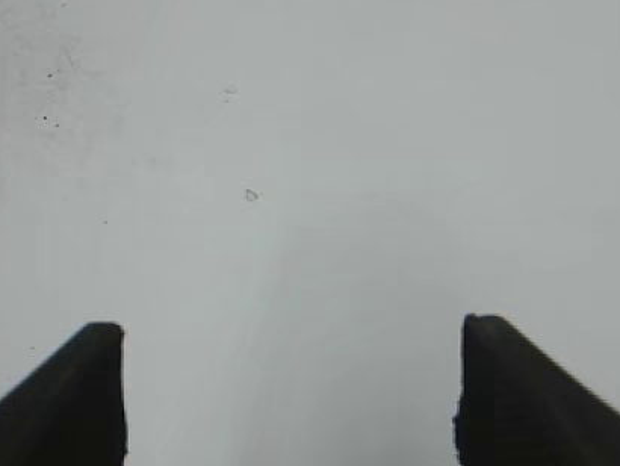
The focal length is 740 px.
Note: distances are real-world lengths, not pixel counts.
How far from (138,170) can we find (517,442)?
0.35 metres

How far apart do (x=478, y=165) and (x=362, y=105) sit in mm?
81

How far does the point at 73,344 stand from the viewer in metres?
0.11

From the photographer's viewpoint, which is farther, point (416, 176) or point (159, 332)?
point (416, 176)

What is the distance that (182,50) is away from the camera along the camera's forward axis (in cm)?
47.3

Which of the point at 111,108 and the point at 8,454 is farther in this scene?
the point at 111,108

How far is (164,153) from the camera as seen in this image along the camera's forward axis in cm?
42.3

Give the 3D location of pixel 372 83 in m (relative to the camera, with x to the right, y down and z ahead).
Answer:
(0.040, -0.095, 0.473)

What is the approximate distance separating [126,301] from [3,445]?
0.953 ft

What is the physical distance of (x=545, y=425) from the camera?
0.09 metres

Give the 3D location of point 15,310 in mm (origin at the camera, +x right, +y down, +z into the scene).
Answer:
(-141, 37, 358)

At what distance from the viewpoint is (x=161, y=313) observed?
364 mm

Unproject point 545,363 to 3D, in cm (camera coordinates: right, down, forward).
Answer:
(3.2, 1.8, 10.3)

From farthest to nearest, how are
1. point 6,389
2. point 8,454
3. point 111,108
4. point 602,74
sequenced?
point 602,74
point 111,108
point 6,389
point 8,454

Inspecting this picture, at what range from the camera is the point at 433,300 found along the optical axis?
15.14 inches

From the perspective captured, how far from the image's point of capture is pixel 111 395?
4.29 inches

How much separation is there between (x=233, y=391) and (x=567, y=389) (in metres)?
0.27

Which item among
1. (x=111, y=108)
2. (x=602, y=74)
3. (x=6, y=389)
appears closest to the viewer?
(x=6, y=389)

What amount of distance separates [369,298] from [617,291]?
0.13 meters

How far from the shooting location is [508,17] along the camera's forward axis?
523mm

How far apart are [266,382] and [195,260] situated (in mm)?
76

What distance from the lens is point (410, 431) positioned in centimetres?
34.3

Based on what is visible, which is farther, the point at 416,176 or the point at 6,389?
the point at 416,176
